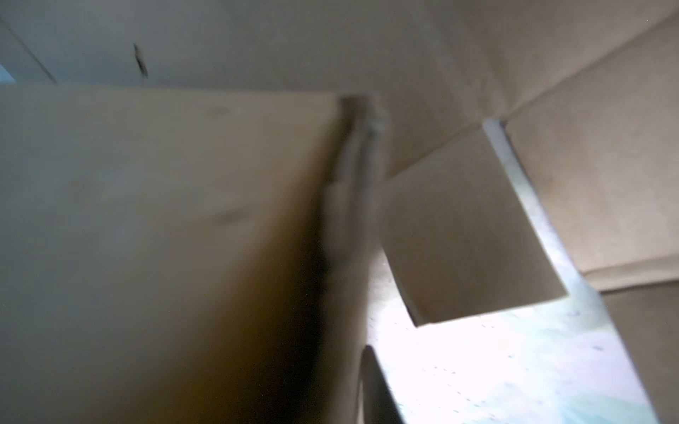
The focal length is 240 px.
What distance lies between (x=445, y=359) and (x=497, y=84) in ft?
0.40

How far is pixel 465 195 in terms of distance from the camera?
0.257 feet

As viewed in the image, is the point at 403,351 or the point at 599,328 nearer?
the point at 599,328

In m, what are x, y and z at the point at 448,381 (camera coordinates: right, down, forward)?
(0.058, 0.085, 0.136)

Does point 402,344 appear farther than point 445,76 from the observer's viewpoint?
Yes

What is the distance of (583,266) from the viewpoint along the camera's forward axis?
0.07 metres

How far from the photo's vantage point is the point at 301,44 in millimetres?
81

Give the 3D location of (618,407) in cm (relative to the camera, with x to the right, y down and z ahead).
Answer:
(10.9, 6.9, 9.5)

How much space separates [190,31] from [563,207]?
0.483ft

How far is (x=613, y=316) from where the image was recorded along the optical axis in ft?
0.25

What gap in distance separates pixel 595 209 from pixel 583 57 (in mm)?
37

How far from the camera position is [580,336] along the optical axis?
0.09 m

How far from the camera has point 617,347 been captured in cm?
8.3

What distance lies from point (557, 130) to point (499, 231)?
0.099ft

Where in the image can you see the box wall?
(165, 239)

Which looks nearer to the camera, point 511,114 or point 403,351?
point 511,114

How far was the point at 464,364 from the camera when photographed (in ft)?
0.40

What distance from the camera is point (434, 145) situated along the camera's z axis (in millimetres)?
77
